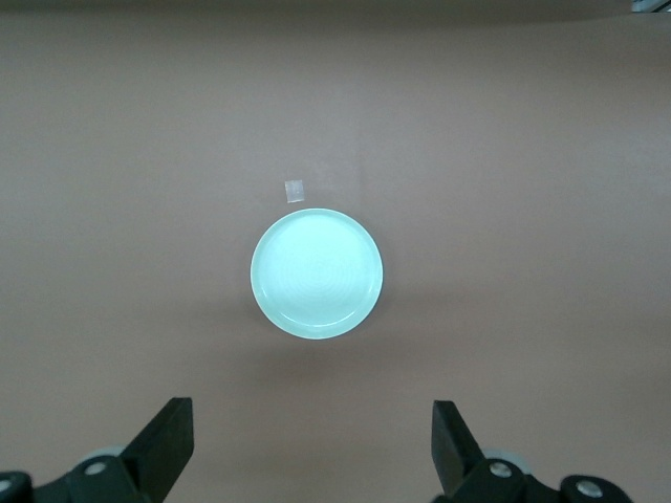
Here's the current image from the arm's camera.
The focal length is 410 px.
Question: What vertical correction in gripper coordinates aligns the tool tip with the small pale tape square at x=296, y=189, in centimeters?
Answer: up 12.0cm

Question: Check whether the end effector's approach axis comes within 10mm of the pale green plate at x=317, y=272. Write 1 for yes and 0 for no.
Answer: 0

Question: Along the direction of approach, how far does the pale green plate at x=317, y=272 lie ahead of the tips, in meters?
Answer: 0.421m

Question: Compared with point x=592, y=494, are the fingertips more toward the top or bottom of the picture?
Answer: top

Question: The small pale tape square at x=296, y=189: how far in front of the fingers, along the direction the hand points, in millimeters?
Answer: 422mm

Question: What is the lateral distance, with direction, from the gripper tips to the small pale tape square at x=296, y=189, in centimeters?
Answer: left 5.1cm

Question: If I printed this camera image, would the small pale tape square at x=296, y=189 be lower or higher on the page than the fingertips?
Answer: higher

